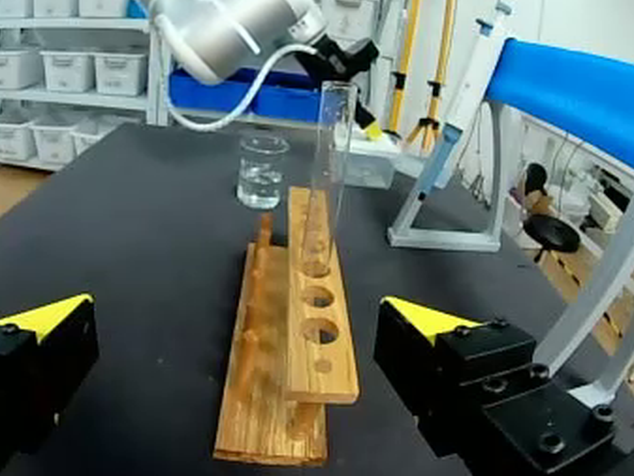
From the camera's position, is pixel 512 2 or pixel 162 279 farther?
pixel 512 2

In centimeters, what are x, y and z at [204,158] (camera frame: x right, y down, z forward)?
(-19.0, -13.3, 64.3)

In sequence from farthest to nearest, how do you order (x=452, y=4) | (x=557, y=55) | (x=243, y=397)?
(x=452, y=4) > (x=557, y=55) > (x=243, y=397)

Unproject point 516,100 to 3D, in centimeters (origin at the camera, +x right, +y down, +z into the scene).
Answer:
(19.5, -11.7, 32.7)

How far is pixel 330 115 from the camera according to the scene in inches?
8.54

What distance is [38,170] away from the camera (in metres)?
1.992

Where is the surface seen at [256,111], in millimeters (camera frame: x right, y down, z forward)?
(-282, -603, 1820)

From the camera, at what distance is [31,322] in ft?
0.248

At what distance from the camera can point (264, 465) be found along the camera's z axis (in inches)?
8.63

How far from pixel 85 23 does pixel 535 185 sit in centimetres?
235.4

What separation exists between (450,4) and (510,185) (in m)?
1.414

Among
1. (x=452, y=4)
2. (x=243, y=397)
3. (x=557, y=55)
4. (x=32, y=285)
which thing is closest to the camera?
(x=243, y=397)

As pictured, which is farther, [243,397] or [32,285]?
[32,285]

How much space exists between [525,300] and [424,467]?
0.265 meters

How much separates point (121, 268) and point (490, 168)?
2.807m

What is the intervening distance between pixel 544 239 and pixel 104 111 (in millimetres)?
2509

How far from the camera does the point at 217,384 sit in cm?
26.9

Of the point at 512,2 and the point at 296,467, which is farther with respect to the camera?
the point at 512,2

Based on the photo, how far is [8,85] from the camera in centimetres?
159.2

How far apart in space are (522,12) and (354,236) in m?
2.675

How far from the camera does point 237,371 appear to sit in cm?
27.0

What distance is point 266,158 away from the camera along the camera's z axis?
487 millimetres

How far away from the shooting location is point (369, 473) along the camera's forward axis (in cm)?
22.6
